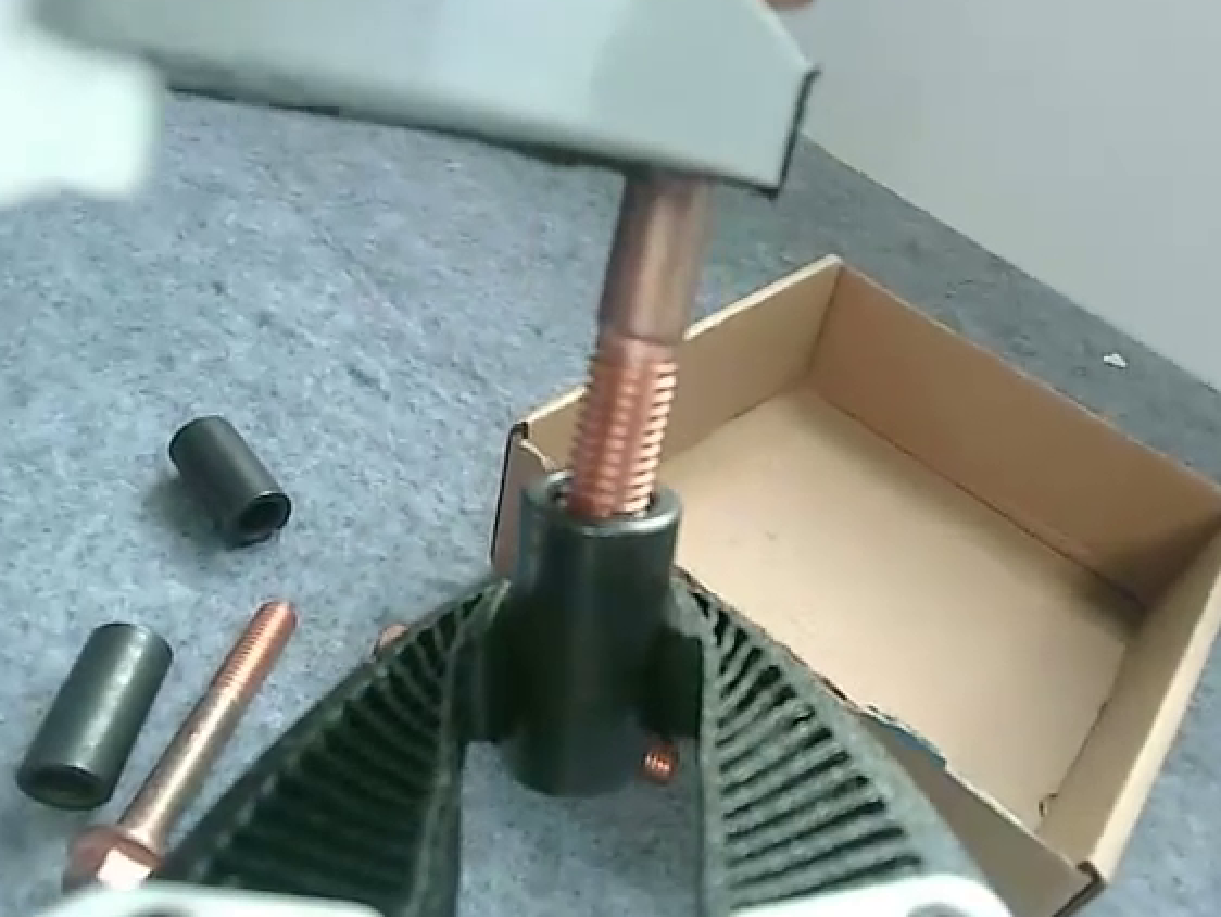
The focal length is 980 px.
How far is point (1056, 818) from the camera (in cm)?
22.8
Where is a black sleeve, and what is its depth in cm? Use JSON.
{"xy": [583, 626], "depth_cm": 10.7}
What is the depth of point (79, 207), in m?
0.347
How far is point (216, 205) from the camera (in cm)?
36.8
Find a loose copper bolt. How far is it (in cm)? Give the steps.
Pixel: (192, 742)
Edge pixels: (97, 880), (297, 620)
Size in pixels = √((297 − 97)² + (880 − 620)²) = 328 px
Real size ≈ 7.1 cm
Depth = focal length × real size / size in pixels = 980 × 7.1 / 328 = 21.2 cm
